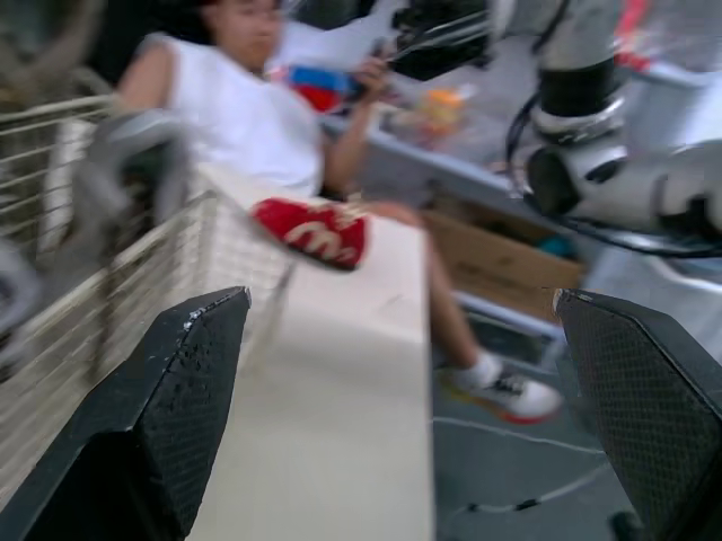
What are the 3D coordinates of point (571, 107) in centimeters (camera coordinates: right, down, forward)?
(15.9, -12.0, 33.9)

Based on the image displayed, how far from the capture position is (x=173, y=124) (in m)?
0.253

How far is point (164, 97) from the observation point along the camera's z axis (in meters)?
1.011

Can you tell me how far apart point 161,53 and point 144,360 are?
115.1 centimetres

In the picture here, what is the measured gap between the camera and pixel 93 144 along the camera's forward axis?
23.3 cm

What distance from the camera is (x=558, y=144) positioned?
0.366 meters

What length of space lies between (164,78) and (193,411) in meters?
1.121

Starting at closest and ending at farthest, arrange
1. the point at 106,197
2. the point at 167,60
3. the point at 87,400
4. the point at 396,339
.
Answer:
1. the point at 87,400
2. the point at 106,197
3. the point at 396,339
4. the point at 167,60

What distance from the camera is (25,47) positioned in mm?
214

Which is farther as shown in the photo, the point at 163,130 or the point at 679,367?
the point at 163,130

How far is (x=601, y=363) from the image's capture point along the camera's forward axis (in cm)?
8.5

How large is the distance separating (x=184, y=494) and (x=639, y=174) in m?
0.371

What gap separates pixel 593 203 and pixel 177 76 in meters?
0.973

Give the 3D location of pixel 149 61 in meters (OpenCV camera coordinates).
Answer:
(-0.485, -0.463, 1.006)

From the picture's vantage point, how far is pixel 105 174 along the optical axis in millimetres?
233

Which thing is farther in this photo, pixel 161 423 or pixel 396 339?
pixel 396 339

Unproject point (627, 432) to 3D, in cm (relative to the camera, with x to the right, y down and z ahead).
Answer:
(4.6, 2.9, 7.6)

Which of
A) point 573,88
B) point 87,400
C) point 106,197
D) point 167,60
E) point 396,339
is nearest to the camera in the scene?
point 87,400

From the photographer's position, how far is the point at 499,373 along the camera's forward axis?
1.065 m

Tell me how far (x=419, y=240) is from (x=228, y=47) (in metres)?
0.674

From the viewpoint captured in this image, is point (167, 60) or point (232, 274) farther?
point (167, 60)

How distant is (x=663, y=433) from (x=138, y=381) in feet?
0.255

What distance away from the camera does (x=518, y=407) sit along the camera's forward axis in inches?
42.02
